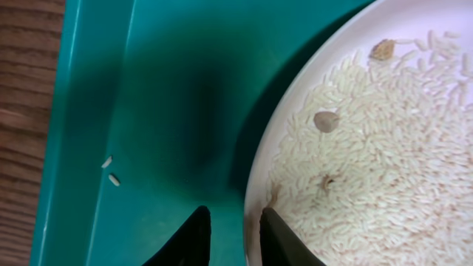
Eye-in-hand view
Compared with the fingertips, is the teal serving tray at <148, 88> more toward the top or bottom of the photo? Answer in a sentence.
The teal serving tray at <148, 88> is nearer the top of the photo than the fingertips.

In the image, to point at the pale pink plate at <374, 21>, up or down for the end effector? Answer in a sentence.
In image space, the end effector points at the pale pink plate at <374, 21> after moving up.

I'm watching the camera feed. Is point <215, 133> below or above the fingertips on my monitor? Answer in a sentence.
Point <215, 133> appears above the fingertips in the frame.

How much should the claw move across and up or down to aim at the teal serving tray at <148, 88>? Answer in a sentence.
In its own frame, the gripper should go toward the teal serving tray at <148, 88> by 37 mm to the left and 45 mm up.

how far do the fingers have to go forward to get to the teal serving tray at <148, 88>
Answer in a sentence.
The remaining forward travel before the fingers are even with the teal serving tray at <148, 88> is 29 mm.

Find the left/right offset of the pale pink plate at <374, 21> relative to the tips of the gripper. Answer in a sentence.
The TCP must translate sideways to align with the pale pink plate at <374, 21>, by 52 mm to the right.

